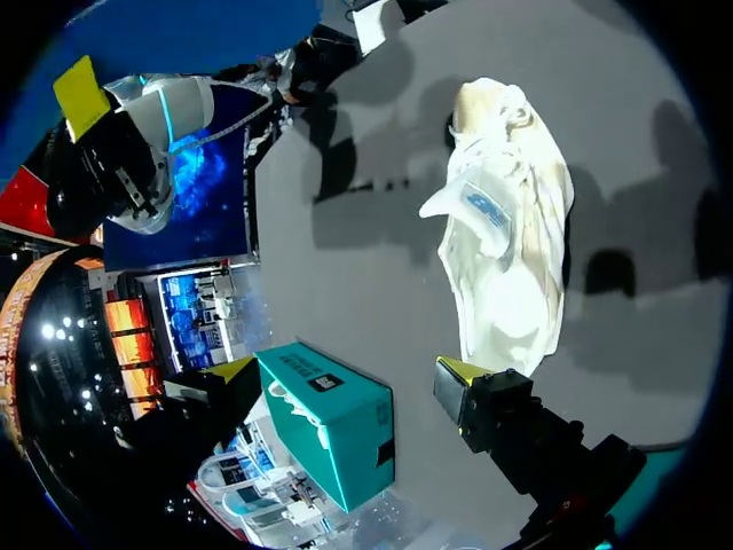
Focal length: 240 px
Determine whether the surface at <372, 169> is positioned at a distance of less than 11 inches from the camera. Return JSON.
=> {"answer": false}
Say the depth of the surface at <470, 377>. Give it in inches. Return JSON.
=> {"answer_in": 3.2}
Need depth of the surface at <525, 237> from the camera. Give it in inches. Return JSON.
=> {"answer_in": 4.7}
